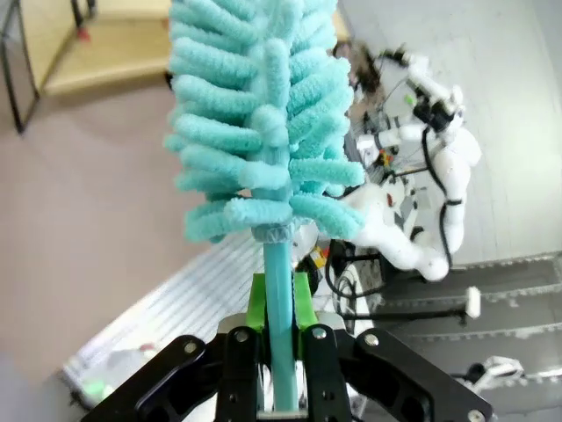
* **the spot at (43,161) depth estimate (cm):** 44.9
